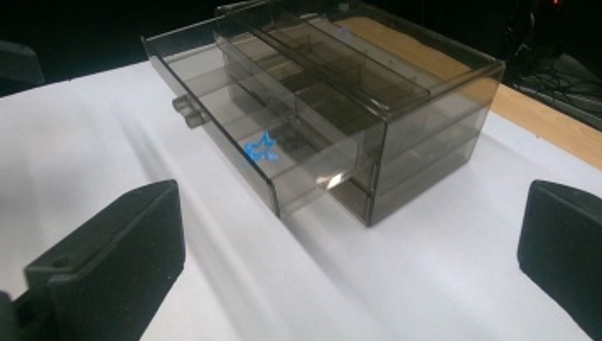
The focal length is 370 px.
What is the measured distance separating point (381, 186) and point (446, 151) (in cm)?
7.5

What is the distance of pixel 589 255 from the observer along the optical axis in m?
0.071

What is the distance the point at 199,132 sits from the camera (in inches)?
15.32

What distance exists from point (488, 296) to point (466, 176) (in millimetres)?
120

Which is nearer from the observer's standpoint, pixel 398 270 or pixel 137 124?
pixel 398 270

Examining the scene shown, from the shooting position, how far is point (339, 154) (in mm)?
221

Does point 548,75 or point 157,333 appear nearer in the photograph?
point 157,333

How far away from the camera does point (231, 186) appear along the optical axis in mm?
331

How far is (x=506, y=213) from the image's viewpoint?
0.985 feet

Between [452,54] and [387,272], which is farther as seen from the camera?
[452,54]

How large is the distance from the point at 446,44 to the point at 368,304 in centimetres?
21.9

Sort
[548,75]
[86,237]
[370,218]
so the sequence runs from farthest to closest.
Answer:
[548,75] → [370,218] → [86,237]

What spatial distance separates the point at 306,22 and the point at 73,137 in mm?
269

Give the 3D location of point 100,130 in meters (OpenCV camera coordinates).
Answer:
(-0.212, -0.042, 0.393)

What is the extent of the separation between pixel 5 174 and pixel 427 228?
0.382 m

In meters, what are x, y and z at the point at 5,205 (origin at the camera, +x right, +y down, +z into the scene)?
(-0.252, 0.030, 0.319)

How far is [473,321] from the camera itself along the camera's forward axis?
23.5 cm

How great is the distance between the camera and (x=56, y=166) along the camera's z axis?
35.5cm

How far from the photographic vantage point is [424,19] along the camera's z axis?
149.4cm

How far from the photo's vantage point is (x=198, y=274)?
0.876 ft

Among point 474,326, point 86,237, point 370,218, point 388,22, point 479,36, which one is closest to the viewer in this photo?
point 86,237

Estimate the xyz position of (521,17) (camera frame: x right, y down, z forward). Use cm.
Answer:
(94.2, -65.1, 152.3)

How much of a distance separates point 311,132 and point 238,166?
0.068 meters
